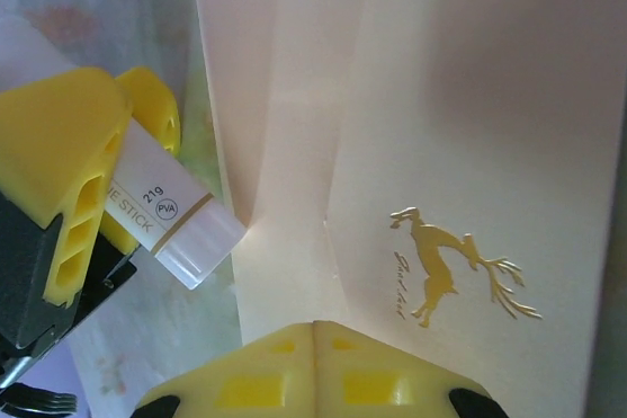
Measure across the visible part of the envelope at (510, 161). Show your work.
Real span ≈ 5.1 cm
Edge pixels: (339, 140), (614, 174)
Span in pixels = √((614 - 339)² + (174 - 140)²) = 277 px
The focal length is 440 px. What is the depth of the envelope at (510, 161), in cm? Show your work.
Depth = focal length × real span / span in pixels = 440 × 5.1 / 277 = 8.1 cm
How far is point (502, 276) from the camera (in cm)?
7.6
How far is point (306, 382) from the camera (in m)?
0.07
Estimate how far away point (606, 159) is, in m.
0.06
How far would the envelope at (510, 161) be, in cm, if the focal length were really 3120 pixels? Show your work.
Depth = focal length × real span / span in pixels = 3120 × 5.1 / 277 = 57.4 cm
